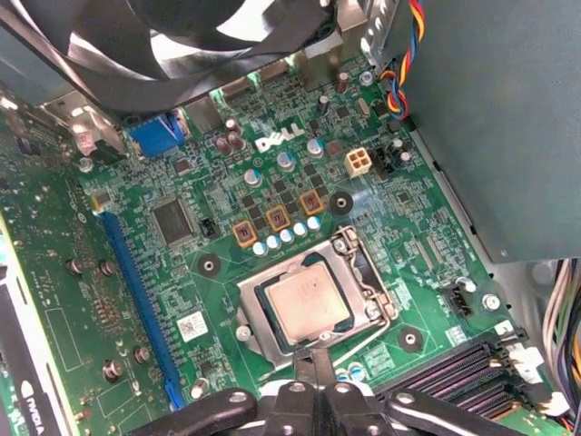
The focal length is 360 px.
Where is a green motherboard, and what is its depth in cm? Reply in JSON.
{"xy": [180, 203], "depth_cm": 18.7}
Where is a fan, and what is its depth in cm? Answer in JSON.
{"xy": [105, 40], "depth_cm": 10.8}
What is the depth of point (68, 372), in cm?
11.1
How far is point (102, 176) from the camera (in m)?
0.192
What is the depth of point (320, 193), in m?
0.186
